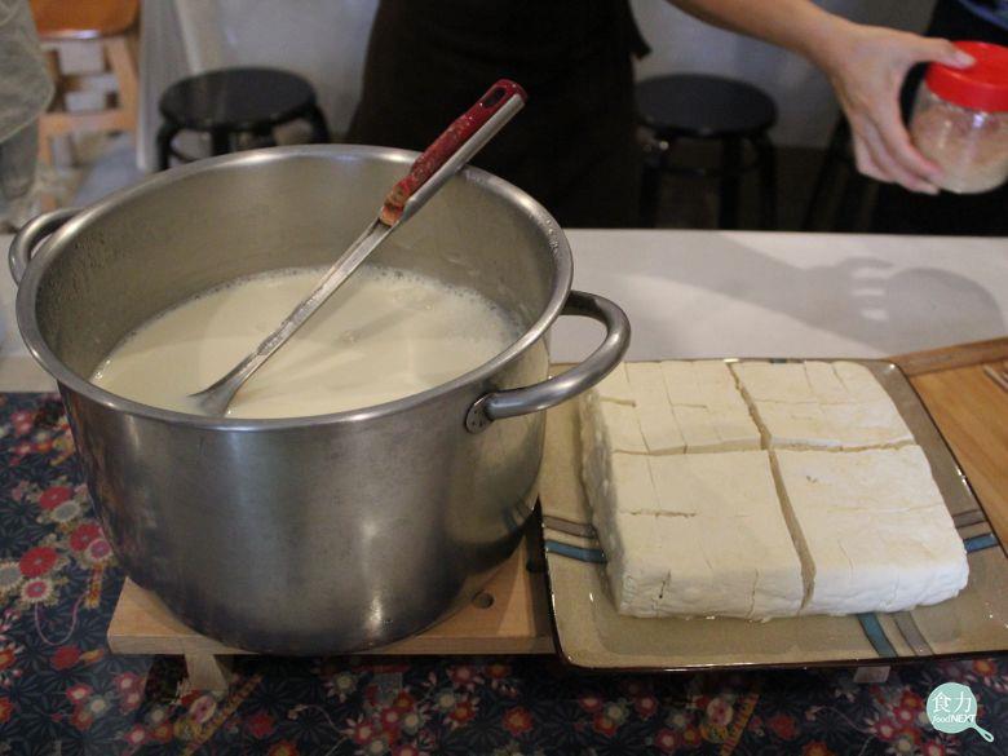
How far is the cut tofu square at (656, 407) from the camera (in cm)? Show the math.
Endpoints: (641, 362), (667, 452)
Actual size ≈ 9.4 cm
Apparent size = √((667 - 641)² + (452 - 362)²) = 94 px
Focal length ≈ 920 px
Depth = focal length · actual size / apparent size = 920 · 9.4 / 94 = 92.0 cm
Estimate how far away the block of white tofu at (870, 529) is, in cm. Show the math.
Endpoints: (774, 452), (963, 588)
Actual size ≈ 20.3 cm
Apparent size = √((963 - 774)² + (588 - 452)²) = 233 px
Depth = focal length · actual size / apparent size = 920 · 20.3 / 233 = 80.2 cm
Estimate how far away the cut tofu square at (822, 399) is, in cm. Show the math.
Endpoints: (730, 364), (914, 439)
Actual size ≈ 20.3 cm
Apparent size = √((914 - 730)² + (439 - 364)²) = 199 px
Depth = focal length · actual size / apparent size = 920 · 20.3 / 199 = 93.8 cm
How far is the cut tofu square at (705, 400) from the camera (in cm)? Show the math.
Endpoints: (663, 362), (760, 447)
Actual size ≈ 13.1 cm
Apparent size = √((760 - 663)² + (447 - 362)²) = 129 px
Depth = focal length · actual size / apparent size = 920 · 13.1 / 129 = 93.4 cm
